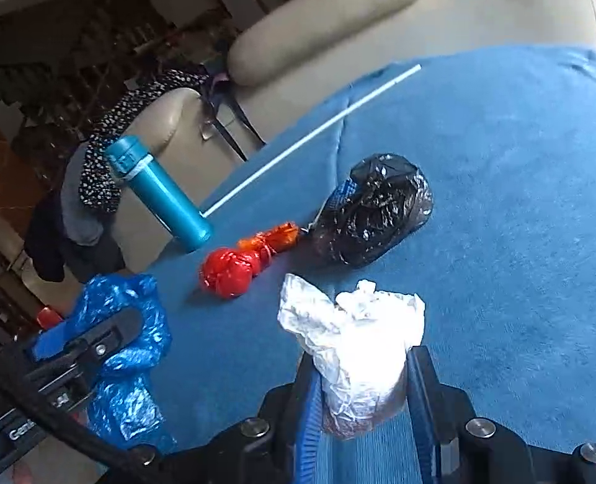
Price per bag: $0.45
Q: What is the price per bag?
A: $0.45
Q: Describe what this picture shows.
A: Gripper jaws hold a crumpled white bag above a blue cloth surface with red, orange and black plastic bundles, a teal bottle and a thin white stick, while another gripper at the left is by some shiny blue plastic and a light-coloured sofa is behind.
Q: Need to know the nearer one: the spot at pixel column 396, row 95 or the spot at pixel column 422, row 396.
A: Closer: the spot at pixel column 422, row 396
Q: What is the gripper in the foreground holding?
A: A crumpled white bag
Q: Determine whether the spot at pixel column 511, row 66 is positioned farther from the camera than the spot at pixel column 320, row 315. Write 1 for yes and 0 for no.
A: 1
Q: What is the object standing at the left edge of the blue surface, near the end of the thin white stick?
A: It is a teal bottle with a lid.
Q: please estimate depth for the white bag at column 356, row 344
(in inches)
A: Close to 4 inches.
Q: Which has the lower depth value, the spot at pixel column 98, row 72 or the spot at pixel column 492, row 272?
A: The spot at pixel column 492, row 272, it seems.
